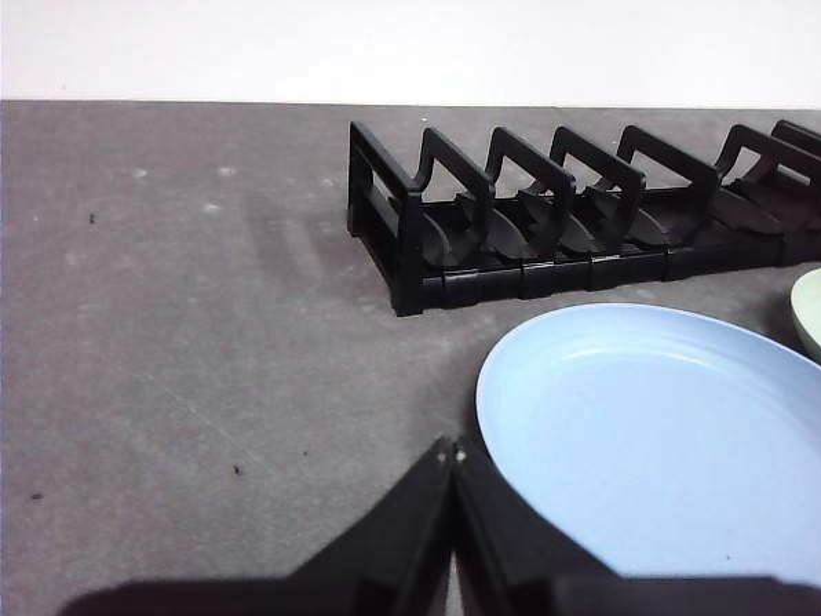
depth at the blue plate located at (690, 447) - 299 mm
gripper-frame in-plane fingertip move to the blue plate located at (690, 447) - right 114 mm; down 84 mm
